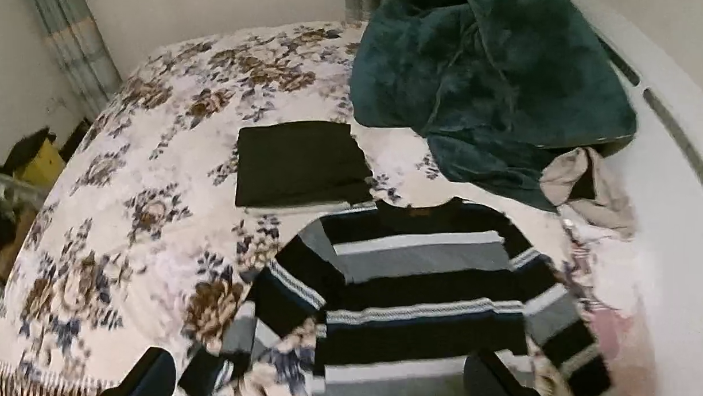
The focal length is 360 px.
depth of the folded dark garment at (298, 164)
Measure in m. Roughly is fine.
0.80m
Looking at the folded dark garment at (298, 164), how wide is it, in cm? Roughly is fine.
30cm
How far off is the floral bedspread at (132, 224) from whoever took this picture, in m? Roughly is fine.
0.84m
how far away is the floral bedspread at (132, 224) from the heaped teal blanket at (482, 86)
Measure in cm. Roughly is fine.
103cm
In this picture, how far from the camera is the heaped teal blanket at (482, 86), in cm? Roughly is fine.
84cm
